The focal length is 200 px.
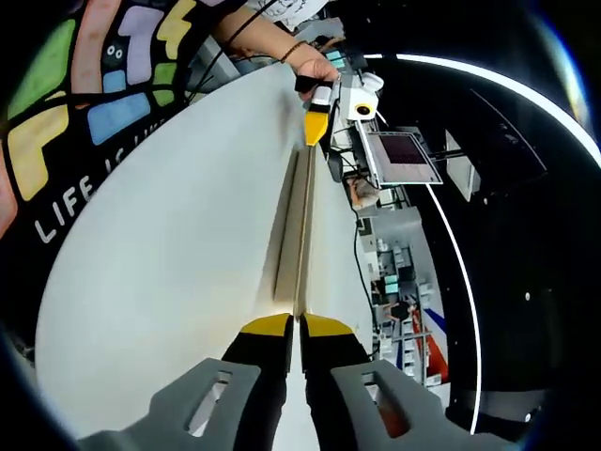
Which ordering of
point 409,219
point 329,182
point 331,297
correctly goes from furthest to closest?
point 409,219, point 329,182, point 331,297

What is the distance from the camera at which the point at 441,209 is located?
3.69 m

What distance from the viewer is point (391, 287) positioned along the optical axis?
11.326ft

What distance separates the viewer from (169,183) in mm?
85

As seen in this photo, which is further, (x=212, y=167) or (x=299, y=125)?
(x=299, y=125)

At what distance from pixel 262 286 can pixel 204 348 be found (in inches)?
2.76

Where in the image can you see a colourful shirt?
[84, 103]

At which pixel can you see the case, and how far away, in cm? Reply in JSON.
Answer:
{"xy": [296, 225], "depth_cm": 19.1}

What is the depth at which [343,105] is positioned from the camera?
277 millimetres

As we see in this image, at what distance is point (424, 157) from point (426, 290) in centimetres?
476.1

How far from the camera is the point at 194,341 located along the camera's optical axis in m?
0.08

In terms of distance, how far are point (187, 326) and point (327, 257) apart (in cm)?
26.4

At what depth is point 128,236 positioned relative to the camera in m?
0.06

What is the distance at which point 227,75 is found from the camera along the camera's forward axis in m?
0.26

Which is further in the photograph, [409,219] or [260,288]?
[409,219]

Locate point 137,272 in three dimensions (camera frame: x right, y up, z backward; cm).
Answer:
(-6.8, -2.0, -6.1)

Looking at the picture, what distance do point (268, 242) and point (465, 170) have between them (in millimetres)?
3392

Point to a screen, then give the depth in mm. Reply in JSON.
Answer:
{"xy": [399, 155], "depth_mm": 659}

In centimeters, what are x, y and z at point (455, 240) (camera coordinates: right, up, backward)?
(330.2, -32.0, -319.0)

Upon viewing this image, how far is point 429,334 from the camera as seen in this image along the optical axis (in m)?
3.39
